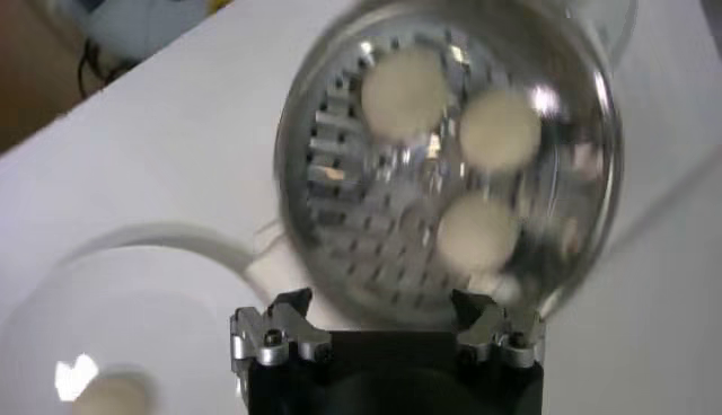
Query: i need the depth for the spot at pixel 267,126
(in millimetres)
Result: 447
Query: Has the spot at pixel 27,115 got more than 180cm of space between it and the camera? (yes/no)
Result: no
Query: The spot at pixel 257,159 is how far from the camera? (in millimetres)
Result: 448
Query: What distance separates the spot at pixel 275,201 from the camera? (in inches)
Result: 18.1
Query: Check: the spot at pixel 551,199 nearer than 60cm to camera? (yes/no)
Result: yes
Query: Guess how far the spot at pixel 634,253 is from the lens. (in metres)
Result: 0.603
